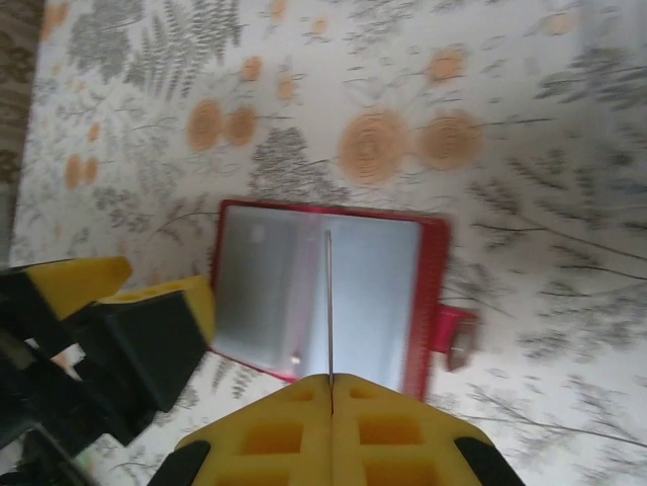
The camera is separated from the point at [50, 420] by 16.8 cm.
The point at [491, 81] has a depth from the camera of 18.0 cm.
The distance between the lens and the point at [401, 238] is 19.9 cm.
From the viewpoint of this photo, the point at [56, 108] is 45.5 cm away.
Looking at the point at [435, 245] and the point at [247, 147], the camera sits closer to the point at [435, 245].
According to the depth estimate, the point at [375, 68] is 21.6 cm from the camera.
